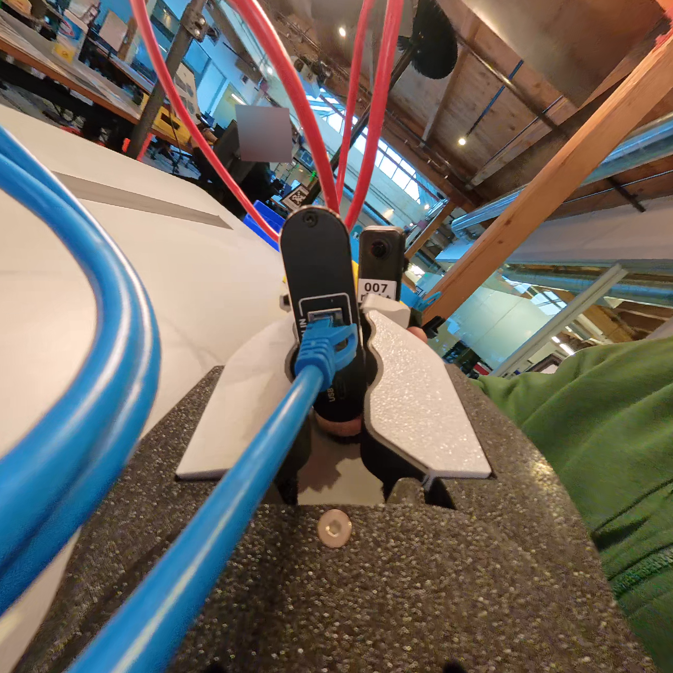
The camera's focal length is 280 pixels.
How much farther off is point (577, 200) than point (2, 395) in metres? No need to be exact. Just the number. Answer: 3.8
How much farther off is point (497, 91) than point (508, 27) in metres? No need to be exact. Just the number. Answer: 1.9
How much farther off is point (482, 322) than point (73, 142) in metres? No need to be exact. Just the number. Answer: 3.7
